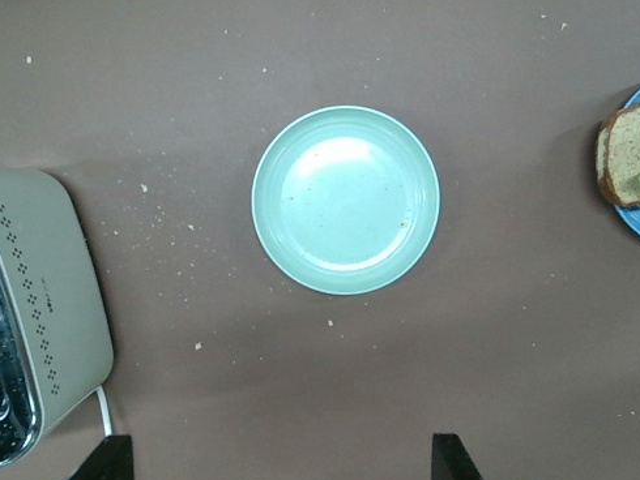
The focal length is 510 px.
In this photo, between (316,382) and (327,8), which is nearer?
(327,8)

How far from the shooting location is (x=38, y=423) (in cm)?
39.5

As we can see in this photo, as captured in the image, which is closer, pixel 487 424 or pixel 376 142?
pixel 376 142

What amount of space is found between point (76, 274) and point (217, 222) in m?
0.153

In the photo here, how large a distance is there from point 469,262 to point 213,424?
34.9cm

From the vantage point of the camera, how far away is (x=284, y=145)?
538 mm

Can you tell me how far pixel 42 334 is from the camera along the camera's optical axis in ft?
1.367

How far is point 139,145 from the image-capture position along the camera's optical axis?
549mm

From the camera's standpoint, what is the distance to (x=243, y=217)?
0.561 metres

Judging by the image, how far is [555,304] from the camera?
58.2cm

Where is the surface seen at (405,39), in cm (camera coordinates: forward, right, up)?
(54.9, 9.2, 21.5)

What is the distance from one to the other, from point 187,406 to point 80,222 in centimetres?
24.0

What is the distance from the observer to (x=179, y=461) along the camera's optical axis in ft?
1.916

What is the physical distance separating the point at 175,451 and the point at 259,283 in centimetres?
22.4

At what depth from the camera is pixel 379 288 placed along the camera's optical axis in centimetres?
57.3

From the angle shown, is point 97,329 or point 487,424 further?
point 487,424

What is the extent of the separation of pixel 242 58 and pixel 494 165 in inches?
11.77

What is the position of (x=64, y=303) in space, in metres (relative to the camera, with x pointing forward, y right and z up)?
(0.465, -0.237, -0.059)

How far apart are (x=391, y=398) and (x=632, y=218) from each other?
0.338 m

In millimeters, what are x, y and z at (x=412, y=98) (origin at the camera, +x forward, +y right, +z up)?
(555, 100, 154)

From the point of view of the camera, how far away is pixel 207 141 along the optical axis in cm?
55.1
